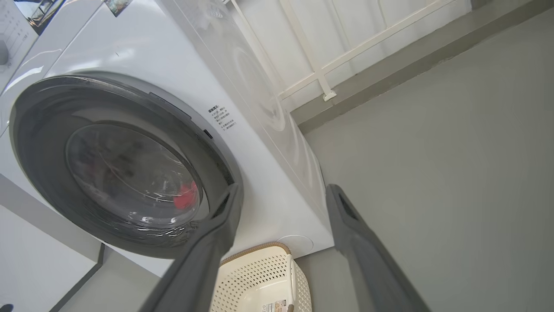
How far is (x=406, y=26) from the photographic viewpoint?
3.555ft

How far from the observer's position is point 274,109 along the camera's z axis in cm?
63.6

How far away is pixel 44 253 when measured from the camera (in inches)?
55.68

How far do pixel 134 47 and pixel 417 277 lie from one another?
70.9cm

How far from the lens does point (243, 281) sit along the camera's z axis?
2.220 feet

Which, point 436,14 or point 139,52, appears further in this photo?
point 436,14

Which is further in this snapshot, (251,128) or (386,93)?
(386,93)

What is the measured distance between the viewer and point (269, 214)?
0.539 metres

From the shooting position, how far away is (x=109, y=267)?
151.7 cm

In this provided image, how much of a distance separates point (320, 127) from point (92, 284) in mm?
1919

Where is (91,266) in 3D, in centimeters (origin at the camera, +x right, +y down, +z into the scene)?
(-140.3, 70.4, 157.0)

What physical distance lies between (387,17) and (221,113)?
124.6 centimetres

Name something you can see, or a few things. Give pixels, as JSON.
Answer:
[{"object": "small dark notch", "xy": [207, 134]}]

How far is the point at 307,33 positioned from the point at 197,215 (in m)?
1.217

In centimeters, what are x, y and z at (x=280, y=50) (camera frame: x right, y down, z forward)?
(2.9, -74.9, 127.4)

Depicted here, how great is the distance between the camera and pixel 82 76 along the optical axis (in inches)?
12.26

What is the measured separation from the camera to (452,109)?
77.9cm

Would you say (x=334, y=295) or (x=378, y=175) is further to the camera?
(x=378, y=175)
